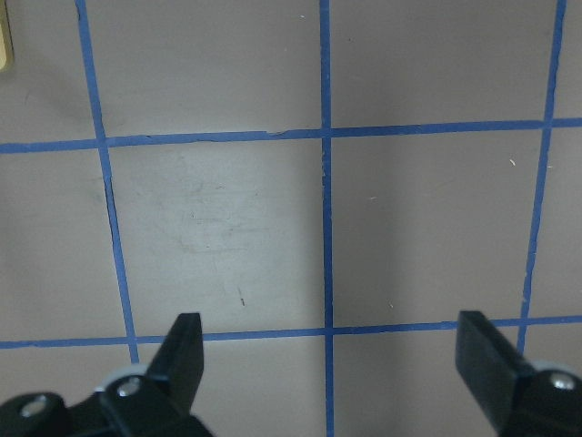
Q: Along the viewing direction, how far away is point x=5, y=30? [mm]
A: 416 mm.
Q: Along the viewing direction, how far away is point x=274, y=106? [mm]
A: 446 mm.
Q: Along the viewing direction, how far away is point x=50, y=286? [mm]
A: 494 mm.
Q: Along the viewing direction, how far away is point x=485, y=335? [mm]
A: 124 mm.
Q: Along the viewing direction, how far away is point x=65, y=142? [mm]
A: 451 mm.
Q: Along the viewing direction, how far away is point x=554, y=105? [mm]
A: 452 mm.
